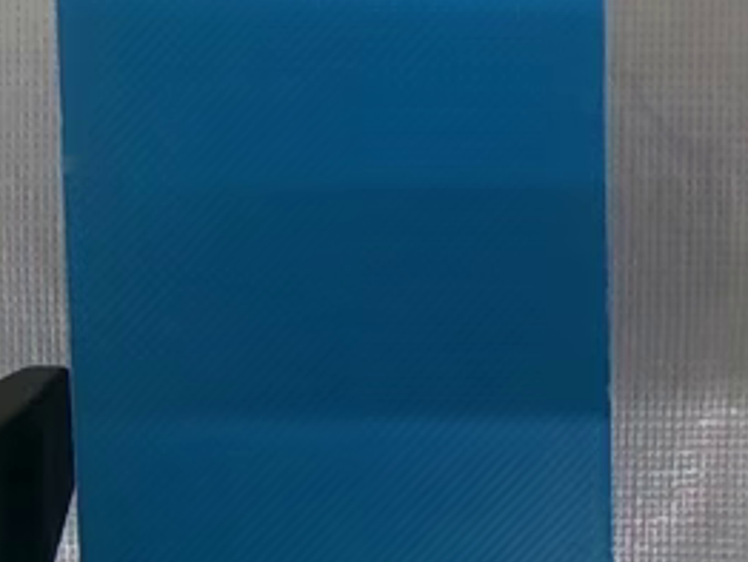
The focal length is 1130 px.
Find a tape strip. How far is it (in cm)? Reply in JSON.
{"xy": [335, 144], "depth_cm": 7.9}
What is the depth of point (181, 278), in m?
0.079
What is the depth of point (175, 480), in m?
0.080
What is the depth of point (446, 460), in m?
0.080
